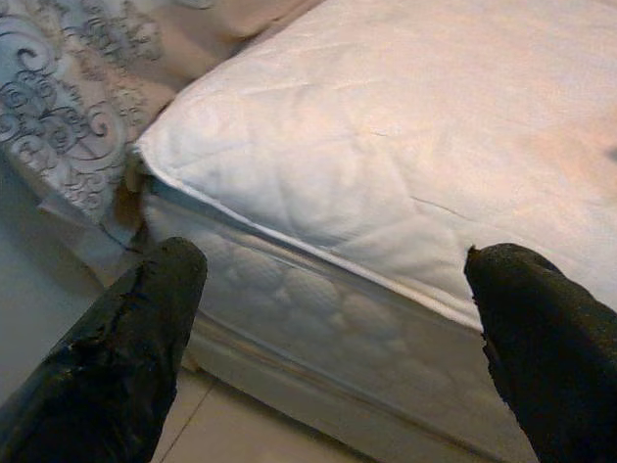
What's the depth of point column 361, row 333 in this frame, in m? 0.450
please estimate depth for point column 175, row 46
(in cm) 51.1
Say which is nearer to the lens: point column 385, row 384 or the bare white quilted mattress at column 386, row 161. bare white quilted mattress at column 386, row 161
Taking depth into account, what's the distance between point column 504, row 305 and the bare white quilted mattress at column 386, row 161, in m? 0.339
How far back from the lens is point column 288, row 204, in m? 0.416
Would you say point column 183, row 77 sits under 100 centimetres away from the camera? Yes.
